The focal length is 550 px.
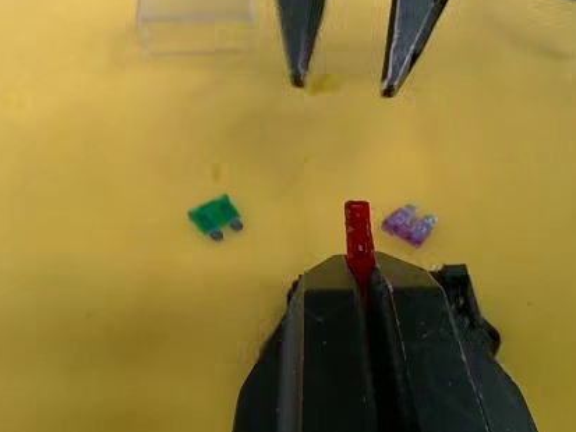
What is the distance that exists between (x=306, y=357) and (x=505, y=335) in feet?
0.491

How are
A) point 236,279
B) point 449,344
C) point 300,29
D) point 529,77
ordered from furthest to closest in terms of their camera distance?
point 529,77 → point 236,279 → point 300,29 → point 449,344

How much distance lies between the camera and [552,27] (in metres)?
0.324

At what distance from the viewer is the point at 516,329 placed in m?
0.193

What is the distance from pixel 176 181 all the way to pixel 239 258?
0.052m

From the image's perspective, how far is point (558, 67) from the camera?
300 millimetres

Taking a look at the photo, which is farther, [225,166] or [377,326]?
[225,166]

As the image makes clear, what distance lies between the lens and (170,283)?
0.210 meters

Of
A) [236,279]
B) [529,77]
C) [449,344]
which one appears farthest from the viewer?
[529,77]

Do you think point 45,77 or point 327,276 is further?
point 45,77

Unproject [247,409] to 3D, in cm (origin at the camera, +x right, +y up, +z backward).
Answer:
(-0.5, -2.3, -6.5)

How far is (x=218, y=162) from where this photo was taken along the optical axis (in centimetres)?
25.2

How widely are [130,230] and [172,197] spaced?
2.3 centimetres

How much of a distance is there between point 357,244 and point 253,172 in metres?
0.158

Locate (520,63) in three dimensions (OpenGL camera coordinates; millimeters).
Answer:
(130, 85, -301)

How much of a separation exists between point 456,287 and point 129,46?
231mm

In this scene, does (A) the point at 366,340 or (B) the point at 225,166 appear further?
(B) the point at 225,166

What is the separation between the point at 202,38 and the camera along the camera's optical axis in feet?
1.030

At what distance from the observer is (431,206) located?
232 millimetres

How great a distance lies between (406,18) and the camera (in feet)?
0.414

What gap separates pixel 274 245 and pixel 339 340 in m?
0.154

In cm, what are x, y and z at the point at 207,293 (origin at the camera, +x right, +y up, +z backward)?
(-3.1, -2.9, -20.7)

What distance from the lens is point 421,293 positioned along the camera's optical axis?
0.242ft
